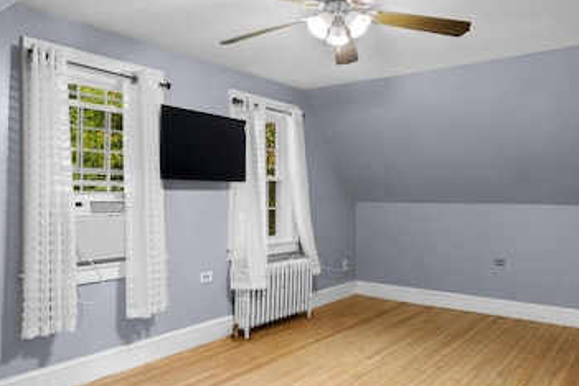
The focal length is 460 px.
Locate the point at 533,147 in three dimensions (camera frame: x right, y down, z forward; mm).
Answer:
(2477, -460, 4693)

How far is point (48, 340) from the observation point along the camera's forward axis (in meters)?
3.26

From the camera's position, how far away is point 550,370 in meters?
3.71

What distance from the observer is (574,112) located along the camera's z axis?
4250mm

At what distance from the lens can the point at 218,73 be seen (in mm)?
4470

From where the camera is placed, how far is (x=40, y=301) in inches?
121

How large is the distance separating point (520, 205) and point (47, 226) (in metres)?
4.79

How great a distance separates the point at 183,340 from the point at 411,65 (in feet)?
10.7

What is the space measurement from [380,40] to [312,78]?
1.31 metres

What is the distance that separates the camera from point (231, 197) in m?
4.54

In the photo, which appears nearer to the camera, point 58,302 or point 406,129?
point 58,302

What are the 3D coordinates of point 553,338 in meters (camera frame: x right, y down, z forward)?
(2.58, 1.43, 4.52)

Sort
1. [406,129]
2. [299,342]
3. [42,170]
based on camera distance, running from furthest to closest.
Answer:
[406,129] → [299,342] → [42,170]

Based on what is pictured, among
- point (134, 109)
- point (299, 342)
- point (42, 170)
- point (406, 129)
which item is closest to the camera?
point (42, 170)

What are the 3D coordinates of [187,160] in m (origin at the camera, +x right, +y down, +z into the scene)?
(-0.88, -0.28, 4.00)

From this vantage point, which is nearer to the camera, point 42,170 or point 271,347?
point 42,170

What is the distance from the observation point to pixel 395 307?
5.75 m

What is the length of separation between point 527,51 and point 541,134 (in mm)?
971

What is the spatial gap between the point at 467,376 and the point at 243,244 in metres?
2.26

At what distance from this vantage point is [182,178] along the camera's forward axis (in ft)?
13.2

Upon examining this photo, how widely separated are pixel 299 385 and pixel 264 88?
3.01m

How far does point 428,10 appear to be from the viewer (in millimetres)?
3075
